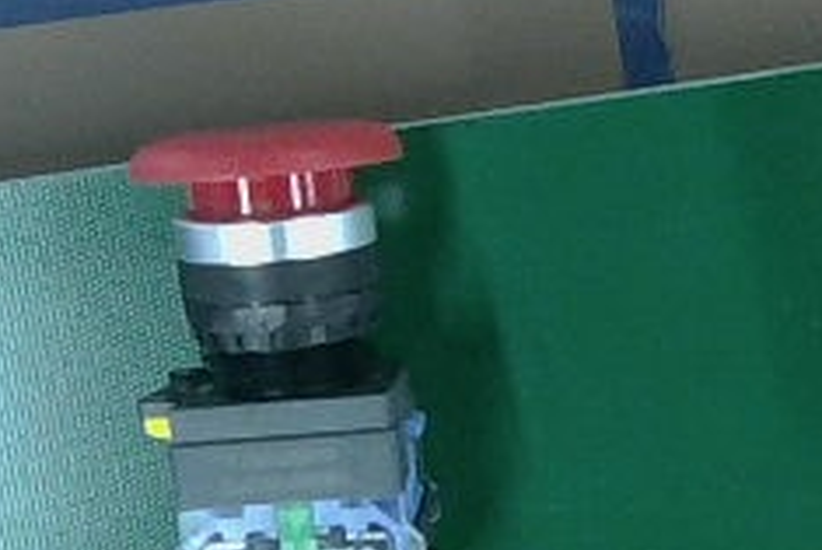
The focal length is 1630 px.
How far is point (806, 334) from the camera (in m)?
0.259
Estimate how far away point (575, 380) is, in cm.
25.8
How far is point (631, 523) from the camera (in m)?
0.259
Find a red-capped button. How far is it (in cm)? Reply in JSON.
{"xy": [271, 173], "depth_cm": 23.3}
